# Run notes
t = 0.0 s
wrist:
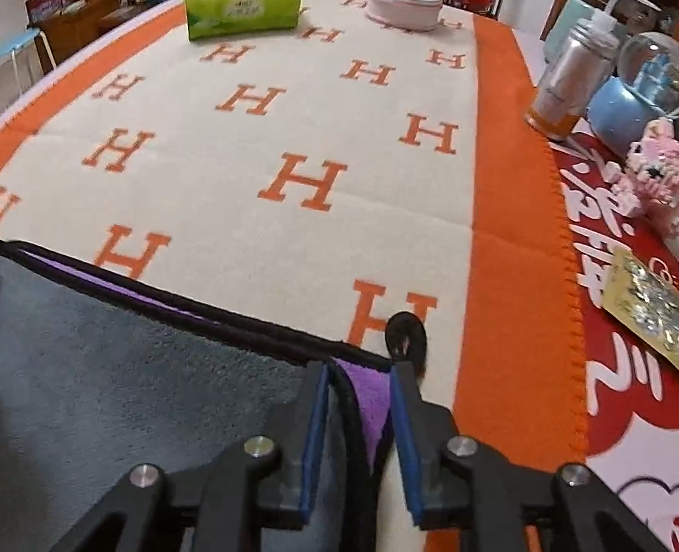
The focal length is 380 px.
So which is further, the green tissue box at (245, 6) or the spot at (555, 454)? the green tissue box at (245, 6)
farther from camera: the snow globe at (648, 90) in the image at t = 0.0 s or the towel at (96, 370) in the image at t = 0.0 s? the snow globe
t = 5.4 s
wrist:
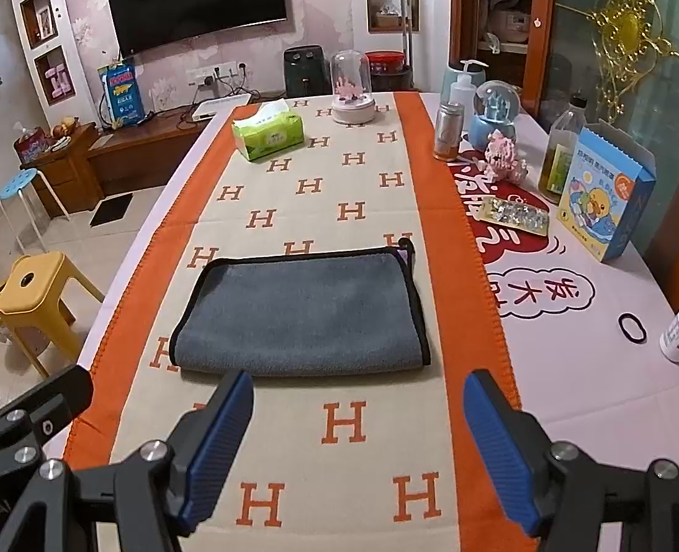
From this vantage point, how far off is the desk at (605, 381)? ~0.358 m
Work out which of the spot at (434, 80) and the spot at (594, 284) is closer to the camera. the spot at (594, 284)
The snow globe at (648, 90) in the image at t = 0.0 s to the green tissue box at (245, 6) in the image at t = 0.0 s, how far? ~0.448 m
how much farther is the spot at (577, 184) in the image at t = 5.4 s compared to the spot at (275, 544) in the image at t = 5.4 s ~0.209 m
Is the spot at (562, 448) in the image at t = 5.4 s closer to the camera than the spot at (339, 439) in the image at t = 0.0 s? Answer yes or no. yes
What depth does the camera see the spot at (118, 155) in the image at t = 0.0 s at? ~0.234 m
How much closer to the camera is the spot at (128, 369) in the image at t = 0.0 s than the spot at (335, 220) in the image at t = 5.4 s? 0.450 m
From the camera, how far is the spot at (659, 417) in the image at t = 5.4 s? ~0.310 m
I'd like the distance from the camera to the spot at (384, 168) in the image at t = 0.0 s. ~0.245 m
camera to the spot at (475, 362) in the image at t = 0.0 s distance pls ~0.174 m
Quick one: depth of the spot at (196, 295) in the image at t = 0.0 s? ~0.180 m
